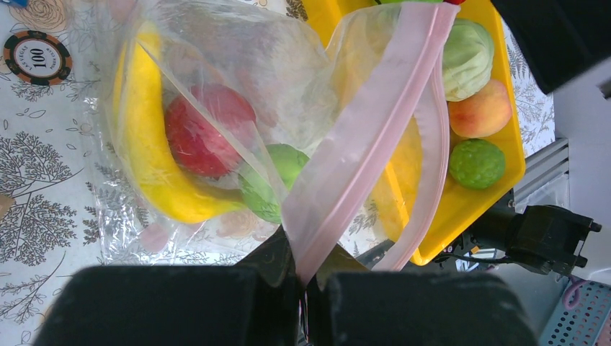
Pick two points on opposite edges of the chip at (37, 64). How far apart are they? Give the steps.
Physical span: about 4.0 cm
Endpoints: (37, 31), (37, 84)
Span in the image = 84 - 31 = 53 px
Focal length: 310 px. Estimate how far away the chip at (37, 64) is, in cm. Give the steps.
Depth = focal length * physical span / span in the image = 310 * 4.0 / 53 = 23.4 cm
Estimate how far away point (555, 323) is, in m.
0.669
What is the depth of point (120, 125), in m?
0.219
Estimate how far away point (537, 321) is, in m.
0.664
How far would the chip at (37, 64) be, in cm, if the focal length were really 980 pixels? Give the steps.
Depth = focal length * physical span / span in the image = 980 * 4.0 / 53 = 74.0 cm
